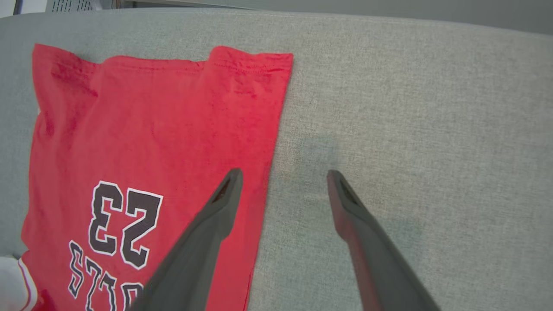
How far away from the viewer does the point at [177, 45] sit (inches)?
Maybe 8.7 in.

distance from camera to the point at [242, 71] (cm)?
Maybe 19.7 cm.

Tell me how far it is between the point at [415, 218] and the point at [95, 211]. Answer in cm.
About 30.8 cm, straight-line.

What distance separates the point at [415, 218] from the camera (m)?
Its depth is about 0.170 m.

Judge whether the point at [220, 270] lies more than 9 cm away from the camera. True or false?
true

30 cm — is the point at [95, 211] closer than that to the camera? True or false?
true

